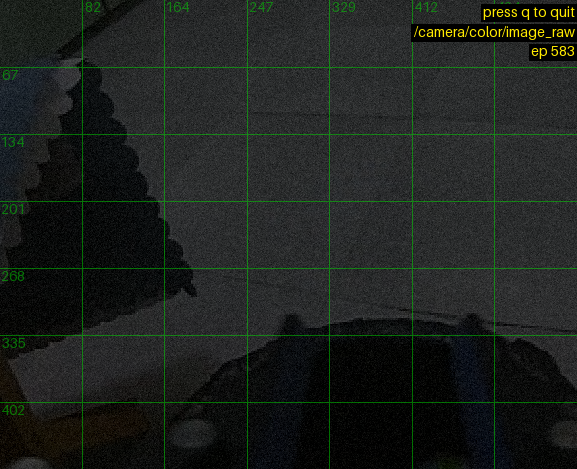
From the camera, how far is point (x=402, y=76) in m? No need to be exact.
about 1.26 meters

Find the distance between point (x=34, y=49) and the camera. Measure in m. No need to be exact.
about 1.97 meters

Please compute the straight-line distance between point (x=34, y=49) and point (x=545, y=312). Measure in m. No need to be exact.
about 2.06 meters

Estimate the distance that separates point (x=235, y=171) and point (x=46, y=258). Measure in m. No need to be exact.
about 0.57 meters

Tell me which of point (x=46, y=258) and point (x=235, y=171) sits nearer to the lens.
point (x=46, y=258)

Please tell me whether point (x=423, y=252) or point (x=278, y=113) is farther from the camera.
point (x=278, y=113)

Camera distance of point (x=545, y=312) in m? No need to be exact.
about 0.71 meters

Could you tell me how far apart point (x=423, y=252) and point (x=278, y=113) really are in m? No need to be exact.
about 0.58 meters

